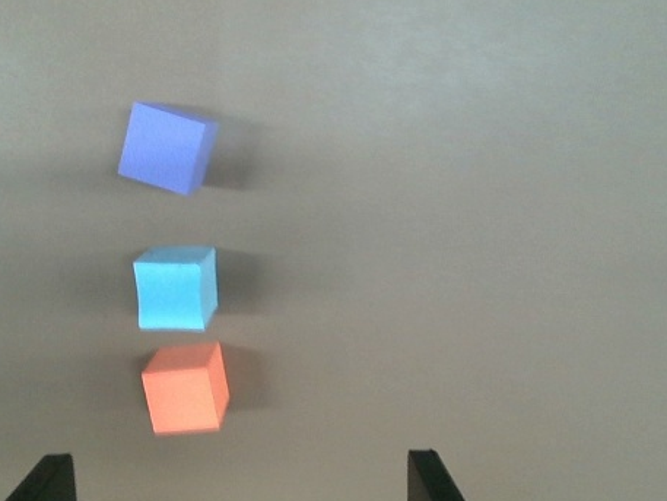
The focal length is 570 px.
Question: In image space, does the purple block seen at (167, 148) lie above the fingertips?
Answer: Yes.

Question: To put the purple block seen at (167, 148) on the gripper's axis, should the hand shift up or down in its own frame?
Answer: You'd move up.

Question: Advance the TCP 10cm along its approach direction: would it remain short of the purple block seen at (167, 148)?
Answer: yes

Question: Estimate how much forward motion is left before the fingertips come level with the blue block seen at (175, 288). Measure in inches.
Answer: The blue block seen at (175, 288) is 13.2in ahead.

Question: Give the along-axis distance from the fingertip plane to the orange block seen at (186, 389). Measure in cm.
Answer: Looks like 34.7cm.

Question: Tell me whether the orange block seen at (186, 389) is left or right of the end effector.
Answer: Easy: left.

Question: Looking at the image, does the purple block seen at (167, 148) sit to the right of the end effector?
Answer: no

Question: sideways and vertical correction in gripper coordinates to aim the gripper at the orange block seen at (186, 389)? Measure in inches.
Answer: It's 2.8in to the left and 4.1in down.

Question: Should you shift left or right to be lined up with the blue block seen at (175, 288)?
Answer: That's left.

